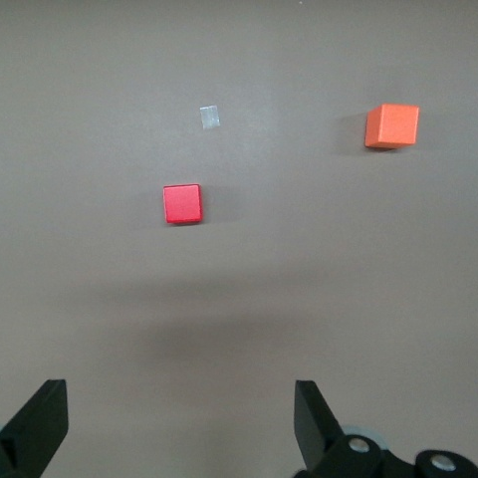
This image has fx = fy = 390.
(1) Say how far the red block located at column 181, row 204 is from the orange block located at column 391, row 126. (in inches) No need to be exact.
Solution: approx. 11 in
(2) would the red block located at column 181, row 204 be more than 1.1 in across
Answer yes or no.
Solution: yes
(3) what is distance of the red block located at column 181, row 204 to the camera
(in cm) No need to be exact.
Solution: approx. 51 cm
